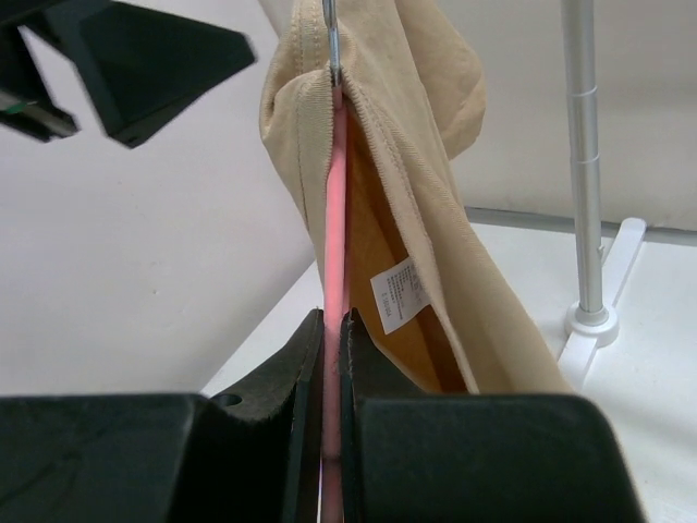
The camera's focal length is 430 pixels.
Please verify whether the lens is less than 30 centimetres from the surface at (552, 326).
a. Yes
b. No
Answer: b
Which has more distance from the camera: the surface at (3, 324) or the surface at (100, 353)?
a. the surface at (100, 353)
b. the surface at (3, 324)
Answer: a
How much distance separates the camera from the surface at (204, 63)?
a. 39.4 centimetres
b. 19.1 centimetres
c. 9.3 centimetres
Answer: b
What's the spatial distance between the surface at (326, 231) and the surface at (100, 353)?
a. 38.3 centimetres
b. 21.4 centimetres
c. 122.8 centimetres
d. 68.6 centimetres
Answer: d
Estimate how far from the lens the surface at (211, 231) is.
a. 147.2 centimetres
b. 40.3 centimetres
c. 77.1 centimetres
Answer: c
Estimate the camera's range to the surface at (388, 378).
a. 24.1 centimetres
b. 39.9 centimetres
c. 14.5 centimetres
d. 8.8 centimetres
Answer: d
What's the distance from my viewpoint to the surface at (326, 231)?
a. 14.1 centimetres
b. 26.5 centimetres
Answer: a
